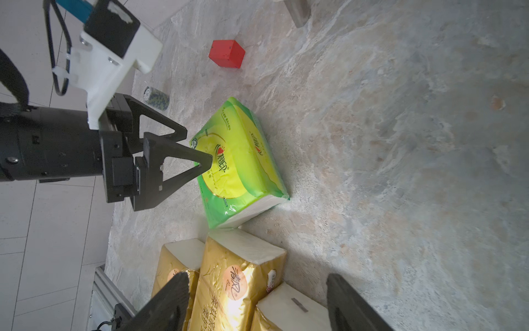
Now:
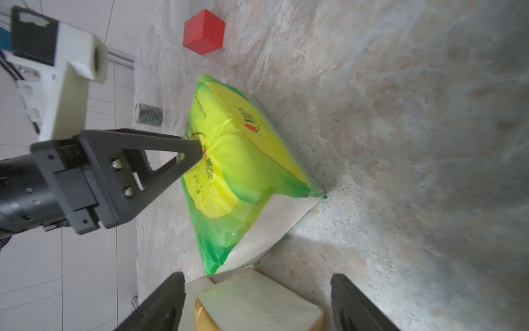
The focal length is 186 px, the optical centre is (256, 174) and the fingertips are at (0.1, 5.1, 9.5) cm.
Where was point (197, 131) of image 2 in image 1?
[217, 134]
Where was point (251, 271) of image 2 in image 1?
[240, 230]
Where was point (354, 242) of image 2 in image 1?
[310, 211]
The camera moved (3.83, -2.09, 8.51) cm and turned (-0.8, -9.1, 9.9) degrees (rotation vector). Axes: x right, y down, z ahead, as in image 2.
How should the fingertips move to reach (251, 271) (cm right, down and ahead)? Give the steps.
In image 1: (240, 230)
Lens distortion: small
With the camera's turn undone = (240, 230) rotated by (0.8, 9.1, -9.9) degrees = (279, 227)
Shift in y = 227 - 271 = -44 px
Pixels from centre = 227 - 174 = 53 px
Depth = (focal length * move down - pixels from centre * move ahead) / shift = (186 * (-2.09) - 53 * 8.51) / (-44) = (-388.74 - 451.03) / (-44) = -839.77 / (-44) = 19.1 cm
Right of the camera: about -0.5 cm
Down from the camera: about 9.3 cm
Offset = (right, down, depth) - fingertips = (-0.5, 9.3, 19.1) - (0.1, 5.1, 9.5) = (-0.6, 4.2, 9.6) cm
Would closing now pinch that exact spot? no
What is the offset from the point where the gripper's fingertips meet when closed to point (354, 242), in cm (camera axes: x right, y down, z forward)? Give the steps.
In image 1: (310, 211)
Lens distortion: small
With the camera's turn undone = (310, 211) rotated by (0.8, 9.1, -9.9) degrees = (349, 198)
Shift in y = 198 - 242 = -44 px
Pixels from centre = 198 - 174 = 24 px
Depth = (focal length * move down - pixels from centre * move ahead) / shift = (186 * (-2.09) - 24 * 8.51) / (-44) = (-388.74 - 204.24) / (-44) = -592.98 / (-44) = 13.5 cm
Right of the camera: about 7.2 cm
Down from the camera: about 4.6 cm
Offset = (right, down, depth) - fingertips = (7.2, 4.6, 13.5) - (0.1, 5.1, 9.5) = (7.1, -0.5, 4.0) cm
Would closing now pinch that exact spot? no
